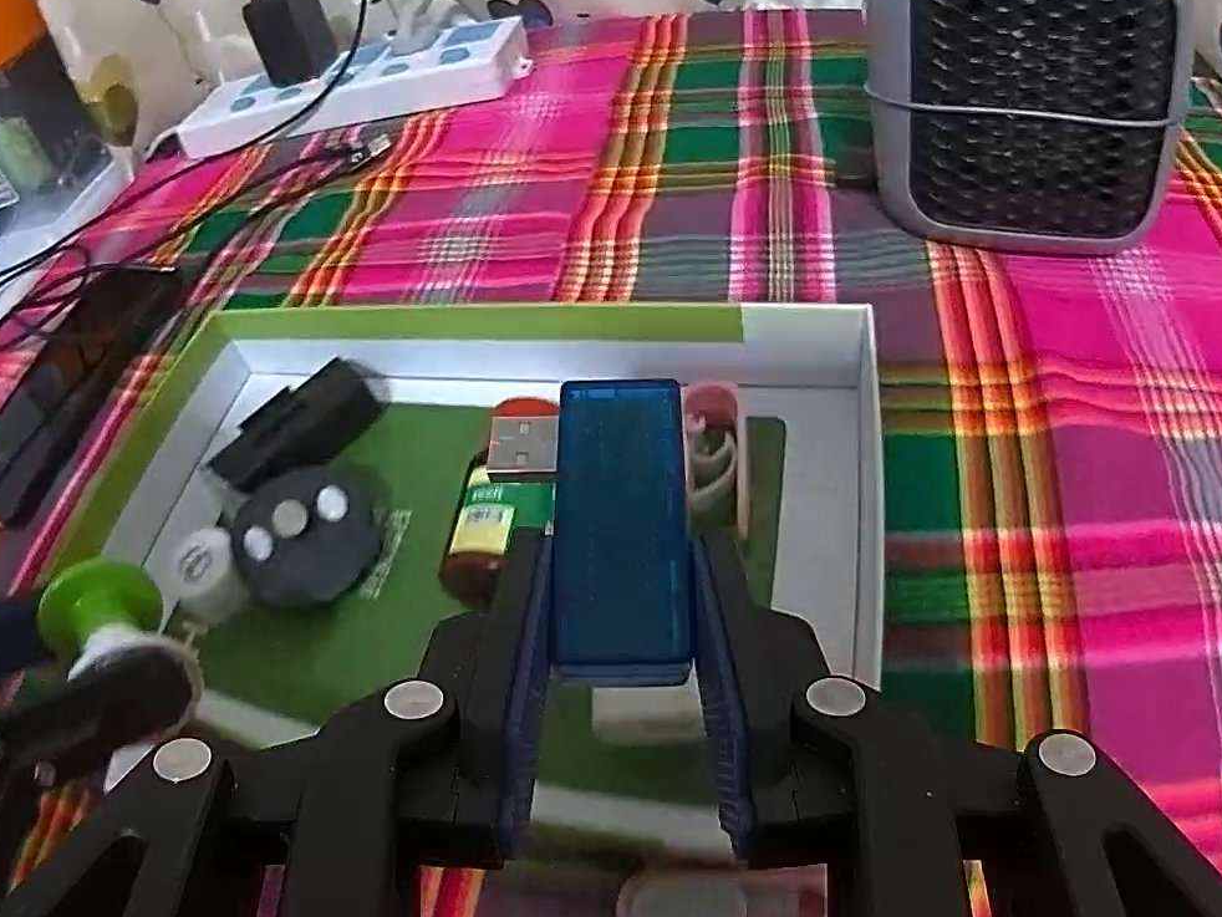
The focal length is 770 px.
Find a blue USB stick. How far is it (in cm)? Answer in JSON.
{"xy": [621, 566], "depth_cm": 11.7}
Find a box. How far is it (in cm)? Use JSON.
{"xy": [802, 363], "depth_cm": 22.6}
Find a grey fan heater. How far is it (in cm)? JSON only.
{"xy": [1029, 21], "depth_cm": 19.5}
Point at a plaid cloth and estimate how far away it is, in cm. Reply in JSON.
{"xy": [1181, 515], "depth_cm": 17.3}
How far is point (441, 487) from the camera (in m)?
0.232
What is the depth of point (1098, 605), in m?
0.164
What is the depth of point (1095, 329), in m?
0.227
